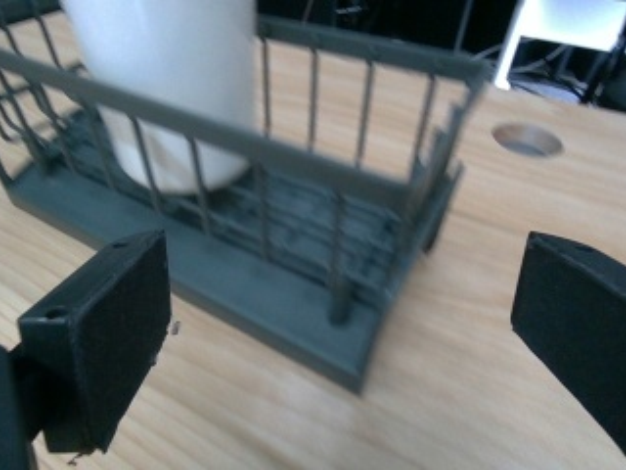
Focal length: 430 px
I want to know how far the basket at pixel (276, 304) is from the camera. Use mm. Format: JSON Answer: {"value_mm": 183}
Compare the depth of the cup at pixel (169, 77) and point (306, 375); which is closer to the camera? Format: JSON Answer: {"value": "cup at pixel (169, 77)"}
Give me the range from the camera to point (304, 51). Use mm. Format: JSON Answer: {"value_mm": 435}
